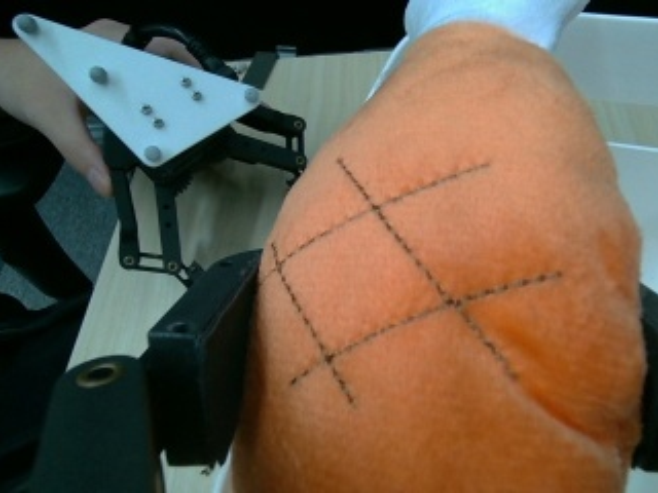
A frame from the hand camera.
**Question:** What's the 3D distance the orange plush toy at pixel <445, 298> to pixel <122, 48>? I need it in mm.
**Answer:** Best guess: 193 mm.

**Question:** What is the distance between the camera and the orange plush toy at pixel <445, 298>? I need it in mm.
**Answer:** I'd say 58 mm.

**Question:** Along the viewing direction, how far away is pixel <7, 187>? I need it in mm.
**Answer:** About 340 mm from the camera.

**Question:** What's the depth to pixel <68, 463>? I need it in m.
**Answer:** The camera is 0.051 m from pixel <68, 463>.

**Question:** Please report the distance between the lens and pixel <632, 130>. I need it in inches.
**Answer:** Its depth is about 12.1 in.

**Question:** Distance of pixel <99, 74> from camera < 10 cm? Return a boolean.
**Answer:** False

